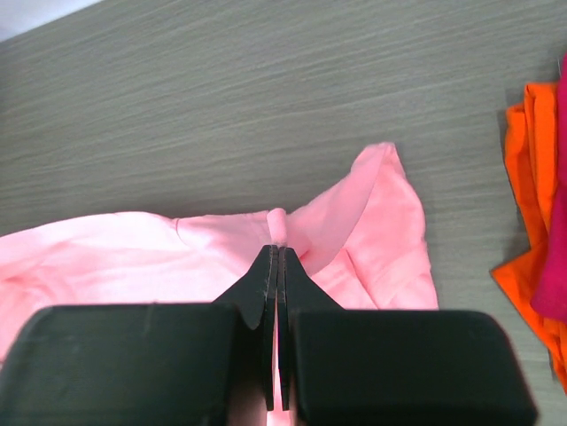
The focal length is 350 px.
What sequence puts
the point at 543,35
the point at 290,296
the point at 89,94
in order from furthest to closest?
the point at 89,94, the point at 543,35, the point at 290,296

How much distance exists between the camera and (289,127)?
33.0 centimetres

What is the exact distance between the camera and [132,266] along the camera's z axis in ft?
1.224

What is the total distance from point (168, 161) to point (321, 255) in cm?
23.3

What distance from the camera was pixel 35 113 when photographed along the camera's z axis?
1.554ft

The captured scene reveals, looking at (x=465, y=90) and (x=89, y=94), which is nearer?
(x=465, y=90)

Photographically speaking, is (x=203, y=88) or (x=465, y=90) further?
(x=203, y=88)

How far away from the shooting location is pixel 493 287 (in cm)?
25.9

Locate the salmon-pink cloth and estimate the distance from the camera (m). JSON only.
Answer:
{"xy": [372, 213], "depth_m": 0.287}

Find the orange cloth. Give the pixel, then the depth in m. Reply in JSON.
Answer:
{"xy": [530, 273], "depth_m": 0.242}

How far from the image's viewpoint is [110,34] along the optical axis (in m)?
0.431

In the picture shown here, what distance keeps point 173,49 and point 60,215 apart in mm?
252

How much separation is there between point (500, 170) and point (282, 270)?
0.752 feet

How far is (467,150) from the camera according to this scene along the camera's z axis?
272mm

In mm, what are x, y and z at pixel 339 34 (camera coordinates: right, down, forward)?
(51, -165, 319)

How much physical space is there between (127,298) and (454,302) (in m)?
0.324

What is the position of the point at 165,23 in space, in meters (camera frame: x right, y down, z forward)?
(-0.139, -0.219, 0.399)

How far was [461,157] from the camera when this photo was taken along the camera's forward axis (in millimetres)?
274

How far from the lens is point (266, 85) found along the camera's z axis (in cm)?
34.4
